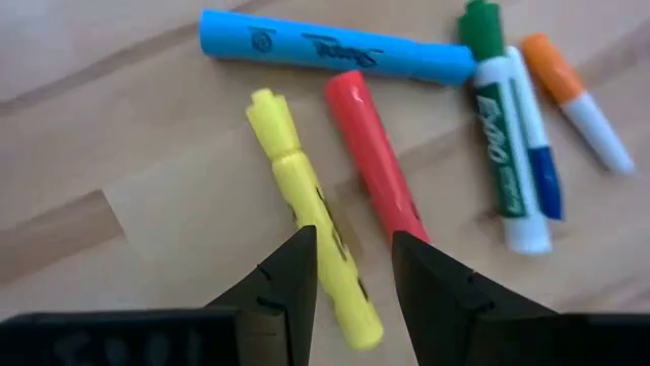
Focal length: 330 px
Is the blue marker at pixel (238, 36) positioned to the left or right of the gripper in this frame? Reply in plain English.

To center on the blue marker at pixel (238, 36), the arm must translate left.

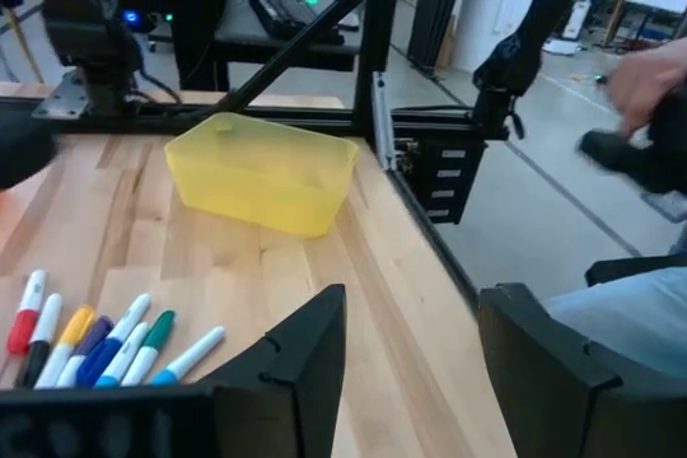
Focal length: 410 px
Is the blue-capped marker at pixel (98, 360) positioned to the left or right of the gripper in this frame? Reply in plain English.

To center on the blue-capped marker at pixel (98, 360), the arm must translate left.

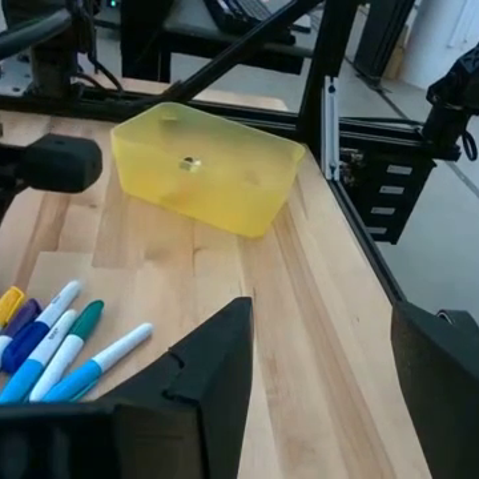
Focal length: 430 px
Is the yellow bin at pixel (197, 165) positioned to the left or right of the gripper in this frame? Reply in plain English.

To center on the yellow bin at pixel (197, 165), the arm must translate left.

